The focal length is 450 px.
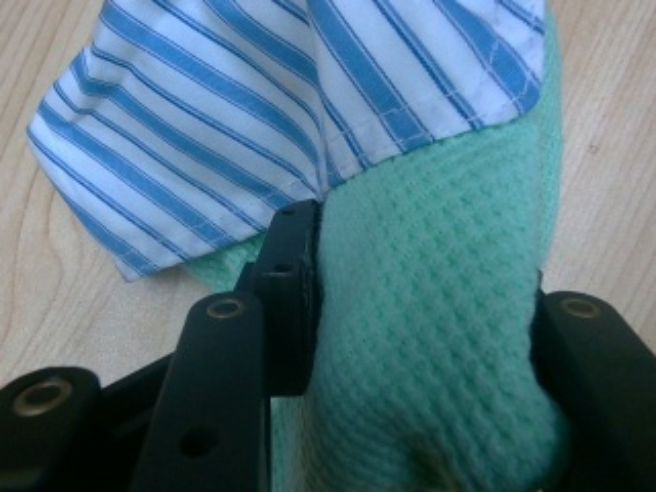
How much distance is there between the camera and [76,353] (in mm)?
122

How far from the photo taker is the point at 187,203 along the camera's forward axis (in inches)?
4.11

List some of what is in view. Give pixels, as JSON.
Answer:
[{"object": "green cloth", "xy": [435, 329]}]

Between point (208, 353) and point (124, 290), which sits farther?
point (124, 290)

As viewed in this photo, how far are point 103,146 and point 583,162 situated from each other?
0.122 m

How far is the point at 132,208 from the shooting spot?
0.104 meters

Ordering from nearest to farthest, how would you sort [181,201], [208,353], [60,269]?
[208,353], [181,201], [60,269]

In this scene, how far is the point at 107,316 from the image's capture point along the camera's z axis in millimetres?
122

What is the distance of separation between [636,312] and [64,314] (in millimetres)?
152

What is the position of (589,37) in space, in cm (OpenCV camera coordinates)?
(7.3, -5.8, 12.0)

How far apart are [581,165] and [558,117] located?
14 millimetres

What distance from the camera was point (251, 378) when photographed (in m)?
0.060

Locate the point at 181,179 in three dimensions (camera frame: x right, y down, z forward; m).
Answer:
(-0.034, -0.016, 0.105)

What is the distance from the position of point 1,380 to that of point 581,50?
0.183 metres

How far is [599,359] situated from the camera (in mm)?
60

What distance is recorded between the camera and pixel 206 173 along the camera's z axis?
10.5 cm

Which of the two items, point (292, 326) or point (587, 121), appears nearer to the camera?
point (292, 326)

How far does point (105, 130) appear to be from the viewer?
0.107m
